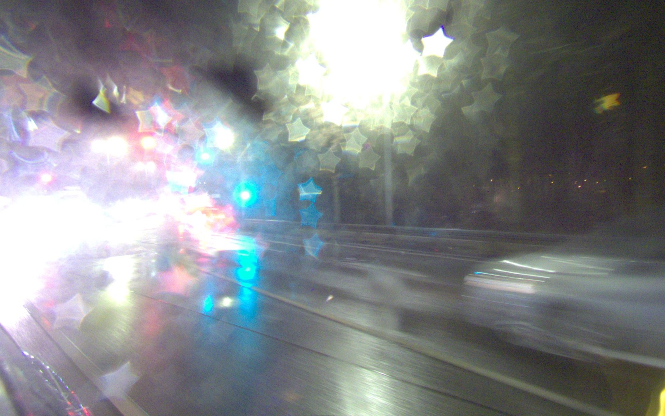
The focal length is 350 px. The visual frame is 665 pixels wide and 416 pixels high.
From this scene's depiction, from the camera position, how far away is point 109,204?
47316 millimetres

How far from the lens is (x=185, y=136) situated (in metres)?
25.2

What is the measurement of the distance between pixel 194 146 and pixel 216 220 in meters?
5.62

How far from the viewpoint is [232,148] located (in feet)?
86.2

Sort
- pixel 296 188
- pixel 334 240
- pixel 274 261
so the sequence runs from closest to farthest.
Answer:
pixel 274 261 < pixel 334 240 < pixel 296 188

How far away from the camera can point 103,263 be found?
10.6 meters

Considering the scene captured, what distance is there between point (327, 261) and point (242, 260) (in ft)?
8.72

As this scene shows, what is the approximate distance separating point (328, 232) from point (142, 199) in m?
8.40

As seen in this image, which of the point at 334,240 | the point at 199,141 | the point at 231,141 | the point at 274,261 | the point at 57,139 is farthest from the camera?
the point at 57,139

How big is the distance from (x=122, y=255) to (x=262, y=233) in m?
10.3

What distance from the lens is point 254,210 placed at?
38296 millimetres

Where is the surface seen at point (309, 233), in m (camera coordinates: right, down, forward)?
(-0.93, 1.36, 17.99)

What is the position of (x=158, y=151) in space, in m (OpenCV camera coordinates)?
(-11.76, -3.75, 24.12)

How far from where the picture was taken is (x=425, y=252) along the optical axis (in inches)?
457

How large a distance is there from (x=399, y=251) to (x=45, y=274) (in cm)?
1034

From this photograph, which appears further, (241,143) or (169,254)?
(241,143)

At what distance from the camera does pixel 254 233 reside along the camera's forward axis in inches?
889

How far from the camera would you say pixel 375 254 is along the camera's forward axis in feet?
37.7

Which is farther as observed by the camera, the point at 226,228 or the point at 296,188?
the point at 296,188

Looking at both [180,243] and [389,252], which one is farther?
[180,243]

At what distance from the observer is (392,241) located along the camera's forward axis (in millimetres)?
13355

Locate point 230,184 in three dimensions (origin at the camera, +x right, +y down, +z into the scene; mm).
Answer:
(-13982, -3056, 49713)

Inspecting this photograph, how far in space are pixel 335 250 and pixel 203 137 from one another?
55.5 ft
